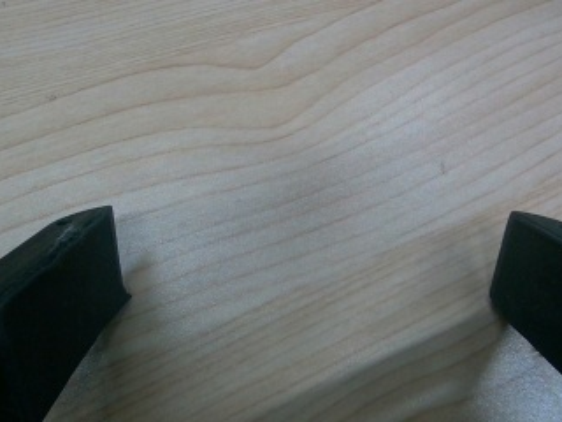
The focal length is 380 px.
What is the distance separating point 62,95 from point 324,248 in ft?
0.311

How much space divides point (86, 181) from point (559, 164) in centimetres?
13.8

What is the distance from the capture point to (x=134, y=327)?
91 millimetres

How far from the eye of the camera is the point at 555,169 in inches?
4.49

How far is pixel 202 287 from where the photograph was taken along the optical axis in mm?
96

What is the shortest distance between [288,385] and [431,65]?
4.32 inches

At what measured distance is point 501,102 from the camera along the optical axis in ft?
0.405

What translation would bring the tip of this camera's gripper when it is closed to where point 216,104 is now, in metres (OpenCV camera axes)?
(-0.027, -0.040, 0.006)

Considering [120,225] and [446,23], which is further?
[446,23]

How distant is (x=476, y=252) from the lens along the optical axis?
10.2cm

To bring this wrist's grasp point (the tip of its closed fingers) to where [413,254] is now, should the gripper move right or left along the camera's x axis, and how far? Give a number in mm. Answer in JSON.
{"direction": "right", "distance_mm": 28}

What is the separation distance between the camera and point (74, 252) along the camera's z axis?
6.6 cm

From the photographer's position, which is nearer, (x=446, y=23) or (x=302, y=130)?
(x=302, y=130)

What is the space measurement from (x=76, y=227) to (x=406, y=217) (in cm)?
8.1

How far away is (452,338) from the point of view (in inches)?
3.67

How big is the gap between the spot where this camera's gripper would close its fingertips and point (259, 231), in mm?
17

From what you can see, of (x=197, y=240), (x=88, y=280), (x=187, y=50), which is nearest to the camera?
(x=88, y=280)

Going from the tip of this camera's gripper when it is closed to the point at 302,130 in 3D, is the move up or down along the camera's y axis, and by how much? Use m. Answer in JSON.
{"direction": "up", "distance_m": 0.031}

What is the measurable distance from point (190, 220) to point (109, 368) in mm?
41

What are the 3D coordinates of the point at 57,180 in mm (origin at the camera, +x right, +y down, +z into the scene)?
(-64, -9, 106)

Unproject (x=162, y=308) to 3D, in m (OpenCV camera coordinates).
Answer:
(-0.029, 0.024, 0.093)

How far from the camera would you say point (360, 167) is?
111 millimetres

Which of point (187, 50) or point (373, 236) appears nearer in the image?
point (373, 236)

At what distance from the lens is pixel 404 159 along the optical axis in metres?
0.113

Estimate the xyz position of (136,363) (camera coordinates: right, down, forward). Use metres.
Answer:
(-0.034, 0.036, 0.088)

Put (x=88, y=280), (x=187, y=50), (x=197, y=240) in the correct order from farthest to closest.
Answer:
1. (x=187, y=50)
2. (x=197, y=240)
3. (x=88, y=280)
